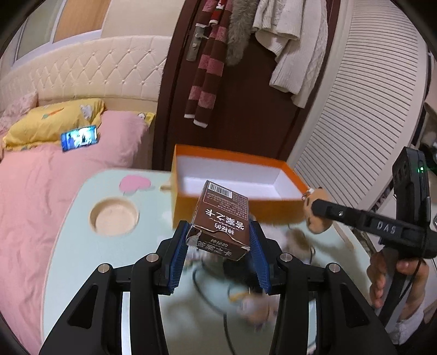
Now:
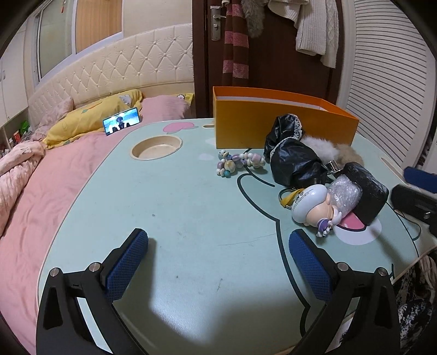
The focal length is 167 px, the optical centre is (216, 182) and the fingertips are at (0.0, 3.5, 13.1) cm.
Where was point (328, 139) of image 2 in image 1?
[279, 218]
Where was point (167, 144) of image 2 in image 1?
[124, 206]
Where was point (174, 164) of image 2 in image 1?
[132, 247]
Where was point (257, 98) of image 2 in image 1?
[217, 160]
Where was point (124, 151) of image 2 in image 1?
[82, 213]
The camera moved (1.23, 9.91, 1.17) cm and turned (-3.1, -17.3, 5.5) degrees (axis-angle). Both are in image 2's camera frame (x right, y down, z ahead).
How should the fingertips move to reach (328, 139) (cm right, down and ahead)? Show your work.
Match in image 1: (279, 218)
Lens distortion: too large to triangulate
Depth ~ 21.1 cm
Right of the camera ~ 17.3 cm
Down from the camera ~ -6.8 cm
Offset = (right, down, depth) - fingertips = (17.3, -6.8, 21.1) - (0.0, 3.5, 13.1) = (17.3, -10.3, 8.0) cm
Between the fingers? no
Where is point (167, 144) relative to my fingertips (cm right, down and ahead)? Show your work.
Match in image 1: (124, 206)
Lens distortion: too large to triangulate
Depth ~ 25.1 cm
Right of the camera ~ -7.8 cm
Down from the camera ~ -6.1 cm
Offset = (right, down, depth) - fingertips = (-7.8, -6.1, 25.1) - (0.0, 3.5, 13.1) = (-7.8, -9.6, 12.0) cm
Between the fingers? no
